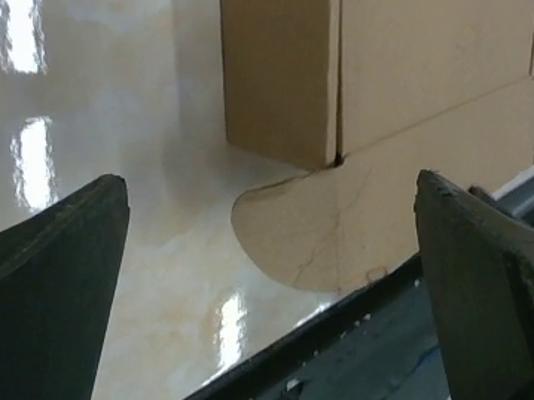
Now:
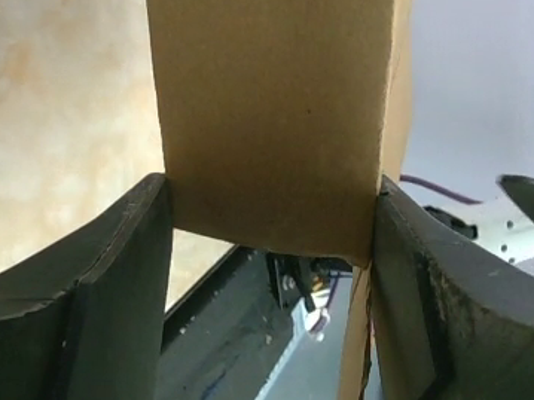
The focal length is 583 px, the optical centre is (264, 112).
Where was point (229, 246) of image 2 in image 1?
hidden
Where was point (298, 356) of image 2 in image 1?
hidden
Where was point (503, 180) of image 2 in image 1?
out of view
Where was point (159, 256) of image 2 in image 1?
on the gripper
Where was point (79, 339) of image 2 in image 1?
on the gripper
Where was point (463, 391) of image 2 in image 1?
on the gripper
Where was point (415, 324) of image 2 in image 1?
on the gripper
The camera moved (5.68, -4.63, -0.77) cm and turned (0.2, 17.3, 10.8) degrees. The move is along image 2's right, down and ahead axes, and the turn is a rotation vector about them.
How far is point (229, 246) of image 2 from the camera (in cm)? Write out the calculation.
Match in image 1: hidden, so can't triangulate
Estimated depth: about 45.1 cm
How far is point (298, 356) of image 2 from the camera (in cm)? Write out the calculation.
Match in image 1: hidden, so can't triangulate
Estimated depth: about 56.6 cm
